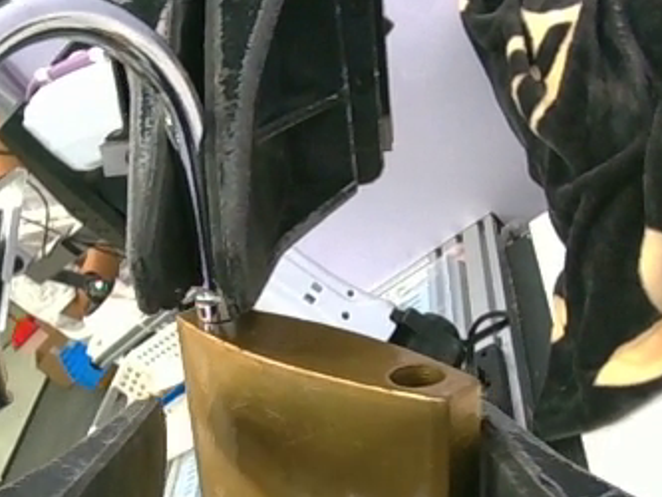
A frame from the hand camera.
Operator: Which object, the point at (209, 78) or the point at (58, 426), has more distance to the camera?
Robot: the point at (58, 426)
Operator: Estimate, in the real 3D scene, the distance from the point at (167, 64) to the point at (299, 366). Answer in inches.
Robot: 2 in
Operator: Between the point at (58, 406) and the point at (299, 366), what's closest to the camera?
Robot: the point at (299, 366)
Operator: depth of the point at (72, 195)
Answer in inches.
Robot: 21 in
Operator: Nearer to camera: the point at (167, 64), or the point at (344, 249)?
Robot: the point at (167, 64)
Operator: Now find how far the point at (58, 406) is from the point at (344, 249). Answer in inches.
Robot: 160 in
